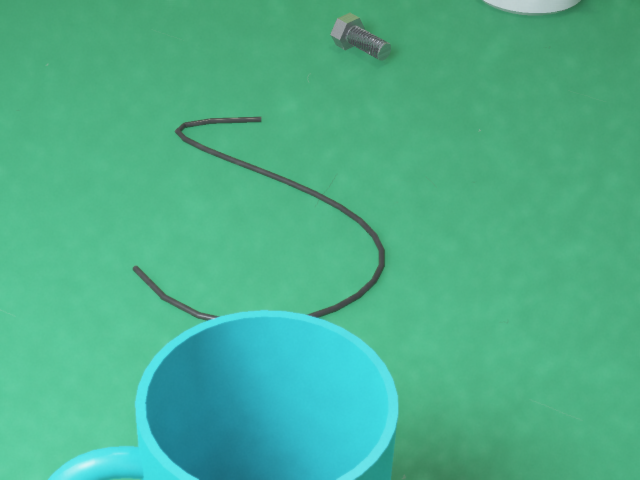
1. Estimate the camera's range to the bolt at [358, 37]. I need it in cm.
75.0
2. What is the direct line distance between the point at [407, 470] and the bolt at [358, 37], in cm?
32.5
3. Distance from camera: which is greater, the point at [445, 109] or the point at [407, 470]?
point at [445, 109]
